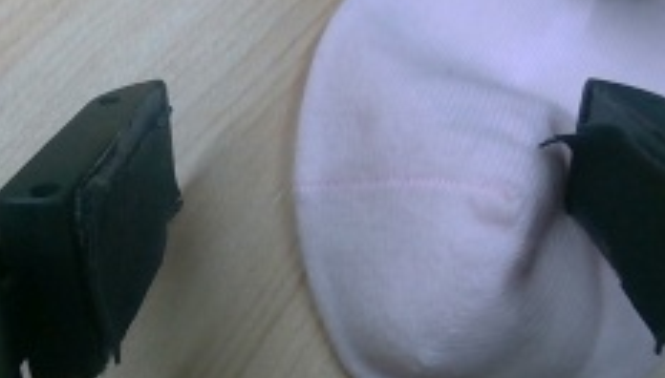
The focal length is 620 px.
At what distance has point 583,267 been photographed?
90 mm

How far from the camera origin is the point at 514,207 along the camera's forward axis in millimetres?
83

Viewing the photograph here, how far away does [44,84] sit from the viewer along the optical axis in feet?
0.368

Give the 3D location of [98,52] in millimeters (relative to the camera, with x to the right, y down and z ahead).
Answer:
(-44, -26, 115)

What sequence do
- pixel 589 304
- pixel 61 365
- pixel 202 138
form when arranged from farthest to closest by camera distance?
pixel 202 138 > pixel 589 304 > pixel 61 365

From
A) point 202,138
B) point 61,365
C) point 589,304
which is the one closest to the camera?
point 61,365

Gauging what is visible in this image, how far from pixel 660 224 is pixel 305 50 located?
0.072 metres

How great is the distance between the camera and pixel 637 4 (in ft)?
0.395

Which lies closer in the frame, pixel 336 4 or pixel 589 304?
pixel 589 304

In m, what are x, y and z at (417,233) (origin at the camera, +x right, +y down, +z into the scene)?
(0.012, 0.006, 0.088)

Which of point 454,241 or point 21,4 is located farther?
point 21,4

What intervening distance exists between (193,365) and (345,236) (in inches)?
1.24

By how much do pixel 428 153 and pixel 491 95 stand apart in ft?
0.048

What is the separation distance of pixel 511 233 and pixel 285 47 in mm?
60

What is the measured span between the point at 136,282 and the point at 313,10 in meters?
0.069

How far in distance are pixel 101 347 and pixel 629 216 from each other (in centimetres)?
6.3

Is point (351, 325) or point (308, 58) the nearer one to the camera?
point (351, 325)

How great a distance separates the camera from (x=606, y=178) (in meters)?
0.082

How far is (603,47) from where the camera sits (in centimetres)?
11.2

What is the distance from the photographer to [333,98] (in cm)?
10.1

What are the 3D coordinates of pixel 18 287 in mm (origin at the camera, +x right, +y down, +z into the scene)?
(-32, 10, 65)

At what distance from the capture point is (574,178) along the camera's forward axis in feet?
0.290

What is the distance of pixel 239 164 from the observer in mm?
111
